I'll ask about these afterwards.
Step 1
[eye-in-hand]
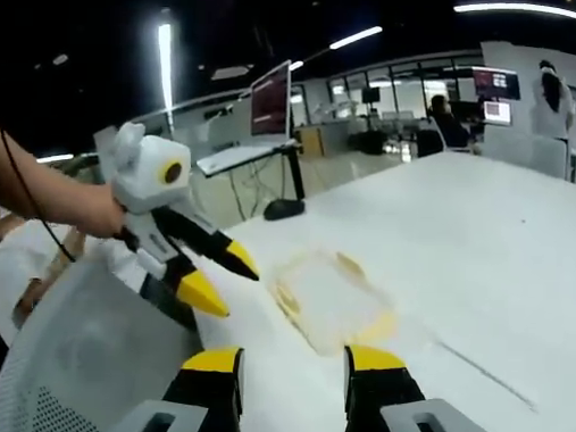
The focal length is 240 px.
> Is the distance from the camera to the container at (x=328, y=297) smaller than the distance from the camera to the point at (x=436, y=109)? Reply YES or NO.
YES
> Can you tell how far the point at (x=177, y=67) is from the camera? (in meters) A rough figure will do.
The z-distance from the camera to the point at (x=177, y=67) is 3.57 metres.
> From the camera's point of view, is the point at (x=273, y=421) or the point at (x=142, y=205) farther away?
Of the point at (x=142, y=205) and the point at (x=273, y=421), the more remote from the camera is the point at (x=142, y=205).
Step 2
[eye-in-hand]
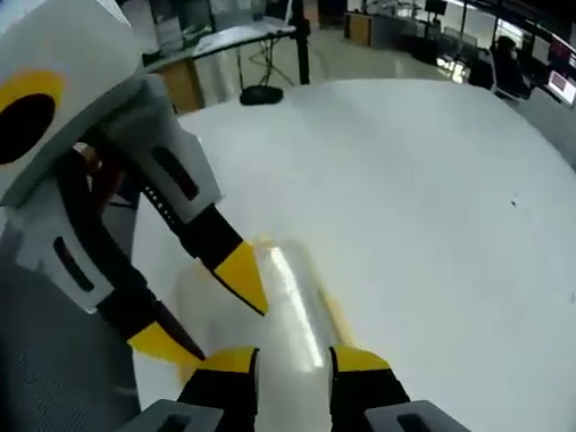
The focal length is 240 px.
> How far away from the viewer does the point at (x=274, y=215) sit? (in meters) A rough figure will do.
Measured from the camera, the point at (x=274, y=215) is 0.29 metres away.
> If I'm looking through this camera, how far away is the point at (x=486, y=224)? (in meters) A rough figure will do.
In this image, the depth of the point at (x=486, y=224) is roughly 0.26 metres.
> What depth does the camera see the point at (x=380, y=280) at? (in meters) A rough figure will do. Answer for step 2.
The point at (x=380, y=280) sits 0.23 metres from the camera.
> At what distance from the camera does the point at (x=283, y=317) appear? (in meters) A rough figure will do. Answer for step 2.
The point at (x=283, y=317) has a depth from the camera of 0.22 metres.
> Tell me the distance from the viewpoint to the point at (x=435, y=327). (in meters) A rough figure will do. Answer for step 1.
The z-distance from the camera to the point at (x=435, y=327) is 0.20 metres.
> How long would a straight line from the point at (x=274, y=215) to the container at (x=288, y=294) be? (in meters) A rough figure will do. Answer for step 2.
The actual distance between the point at (x=274, y=215) and the container at (x=288, y=294) is close to 0.10 metres.
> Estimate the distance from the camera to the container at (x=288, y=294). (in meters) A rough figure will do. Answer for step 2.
Along the camera's viewing axis, the container at (x=288, y=294) is 0.23 metres out.
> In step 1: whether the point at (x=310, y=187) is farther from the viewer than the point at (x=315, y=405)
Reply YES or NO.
YES
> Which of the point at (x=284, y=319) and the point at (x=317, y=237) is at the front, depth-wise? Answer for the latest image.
Between the point at (x=284, y=319) and the point at (x=317, y=237), the lens is nearest to the point at (x=284, y=319).
